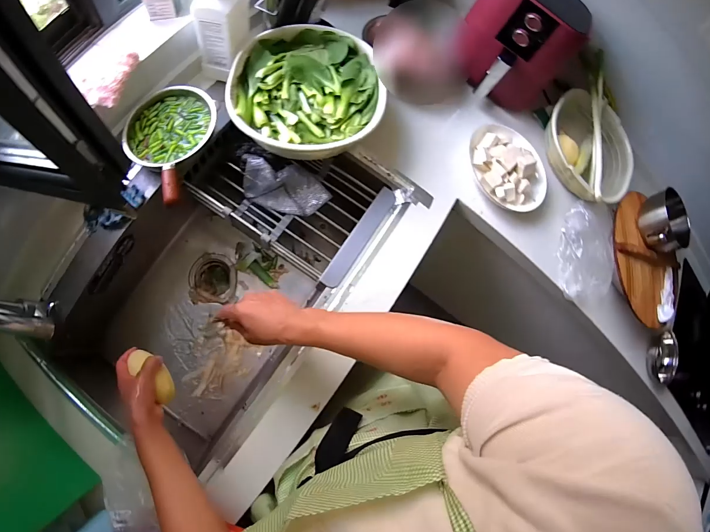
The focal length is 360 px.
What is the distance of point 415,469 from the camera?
21.0 centimetres

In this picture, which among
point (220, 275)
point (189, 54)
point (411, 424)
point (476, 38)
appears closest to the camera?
point (411, 424)

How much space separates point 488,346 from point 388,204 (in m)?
0.371

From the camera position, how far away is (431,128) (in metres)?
0.670

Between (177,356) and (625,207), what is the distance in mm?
1027

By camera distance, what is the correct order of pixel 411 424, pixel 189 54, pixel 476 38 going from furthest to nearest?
pixel 476 38
pixel 189 54
pixel 411 424

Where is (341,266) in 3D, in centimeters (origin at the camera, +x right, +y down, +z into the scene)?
(-2.2, 0.2, 59.2)

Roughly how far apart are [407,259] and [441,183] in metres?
0.163

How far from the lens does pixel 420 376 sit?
349mm

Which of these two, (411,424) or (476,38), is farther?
(476,38)

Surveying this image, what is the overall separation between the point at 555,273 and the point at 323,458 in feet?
1.903

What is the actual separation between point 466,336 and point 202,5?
58.7 cm

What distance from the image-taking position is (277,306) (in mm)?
444

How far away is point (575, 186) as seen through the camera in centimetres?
70.4

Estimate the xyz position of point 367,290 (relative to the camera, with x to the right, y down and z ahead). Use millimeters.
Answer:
(21, 40, 595)

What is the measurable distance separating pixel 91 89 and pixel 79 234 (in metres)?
0.252

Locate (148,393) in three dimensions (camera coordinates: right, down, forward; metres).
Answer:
(-0.272, 0.168, 0.401)

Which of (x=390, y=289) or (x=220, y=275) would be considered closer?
(x=390, y=289)

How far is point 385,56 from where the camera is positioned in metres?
0.681

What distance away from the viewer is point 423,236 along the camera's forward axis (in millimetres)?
634

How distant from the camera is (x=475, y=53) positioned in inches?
24.66

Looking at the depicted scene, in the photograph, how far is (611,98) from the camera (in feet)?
2.315
